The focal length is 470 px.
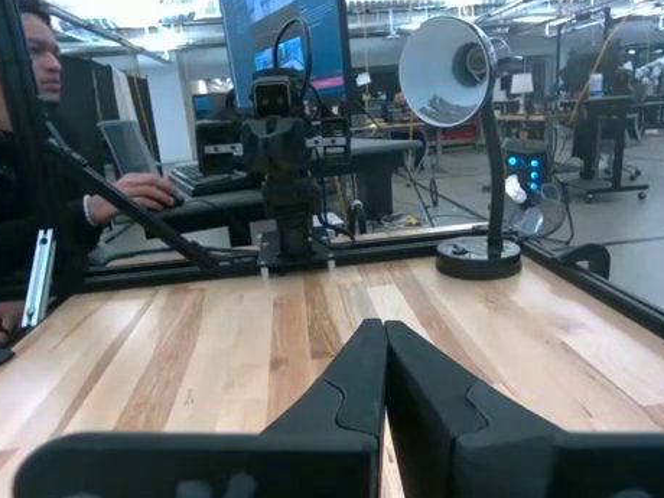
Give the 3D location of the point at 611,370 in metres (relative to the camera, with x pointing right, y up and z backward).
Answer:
(0.259, -0.112, -0.426)

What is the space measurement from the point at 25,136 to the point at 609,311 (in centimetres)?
80.5

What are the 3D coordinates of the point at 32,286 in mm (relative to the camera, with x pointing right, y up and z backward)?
(-424, -53, -663)

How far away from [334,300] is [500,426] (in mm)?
578

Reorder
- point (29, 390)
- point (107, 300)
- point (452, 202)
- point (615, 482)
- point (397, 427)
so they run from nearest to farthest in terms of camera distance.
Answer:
point (615, 482) → point (397, 427) → point (29, 390) → point (107, 300) → point (452, 202)

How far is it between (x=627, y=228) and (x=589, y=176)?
1.298 meters

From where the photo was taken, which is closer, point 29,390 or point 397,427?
point 397,427

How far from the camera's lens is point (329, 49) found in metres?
0.967

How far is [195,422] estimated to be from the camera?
1.326 ft

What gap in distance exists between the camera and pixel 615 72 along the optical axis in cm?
444.9

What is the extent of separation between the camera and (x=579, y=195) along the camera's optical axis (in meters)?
4.568

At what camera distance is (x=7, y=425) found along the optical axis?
16.57 inches

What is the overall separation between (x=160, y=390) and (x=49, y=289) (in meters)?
0.378

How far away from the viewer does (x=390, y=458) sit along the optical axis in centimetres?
34.3

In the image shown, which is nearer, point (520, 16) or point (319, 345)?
point (319, 345)

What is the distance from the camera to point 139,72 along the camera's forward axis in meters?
4.589

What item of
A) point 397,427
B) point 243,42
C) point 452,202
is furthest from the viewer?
point 452,202

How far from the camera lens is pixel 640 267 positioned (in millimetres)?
2795

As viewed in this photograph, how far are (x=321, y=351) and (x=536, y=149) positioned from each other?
395.8 centimetres

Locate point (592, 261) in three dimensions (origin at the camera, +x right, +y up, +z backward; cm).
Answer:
(36.6, -1.8, -65.1)

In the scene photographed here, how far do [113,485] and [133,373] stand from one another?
505mm

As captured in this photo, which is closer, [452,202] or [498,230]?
[498,230]

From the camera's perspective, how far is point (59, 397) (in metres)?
0.456
